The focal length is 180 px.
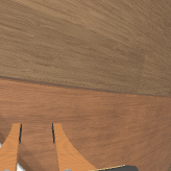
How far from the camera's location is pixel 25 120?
259mm

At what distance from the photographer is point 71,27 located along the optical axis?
103.8 cm

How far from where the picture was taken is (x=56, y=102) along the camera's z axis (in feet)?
0.95

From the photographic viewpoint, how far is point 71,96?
310 millimetres

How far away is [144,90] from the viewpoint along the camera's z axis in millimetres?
1819

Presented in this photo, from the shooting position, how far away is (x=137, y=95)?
46.6cm

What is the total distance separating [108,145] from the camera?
43.0 cm

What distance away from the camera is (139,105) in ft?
1.60

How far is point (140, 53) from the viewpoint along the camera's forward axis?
163.0 cm
